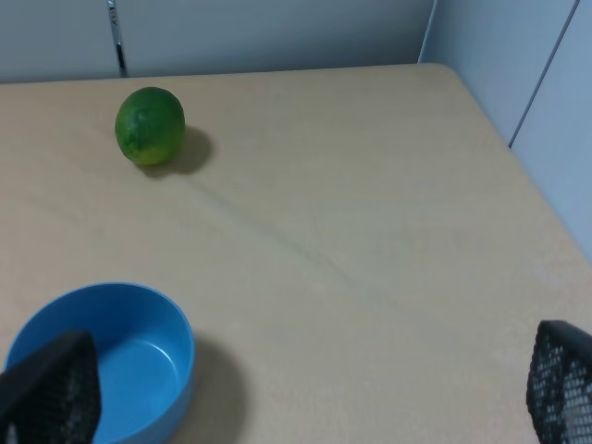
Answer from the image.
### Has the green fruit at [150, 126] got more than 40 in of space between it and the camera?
No

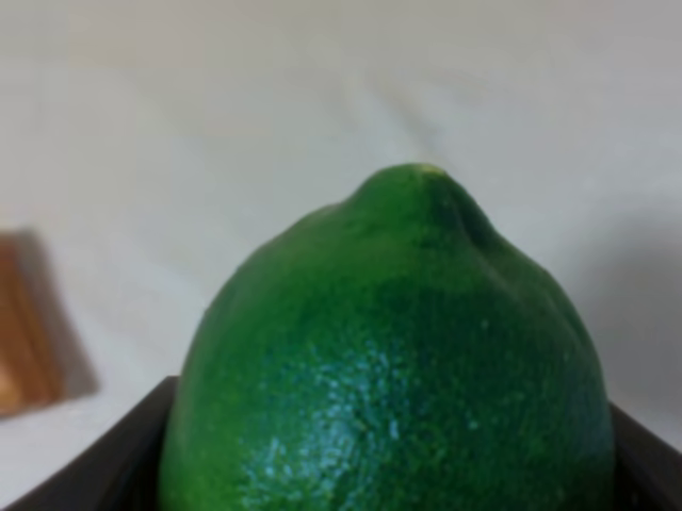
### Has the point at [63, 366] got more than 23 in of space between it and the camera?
No

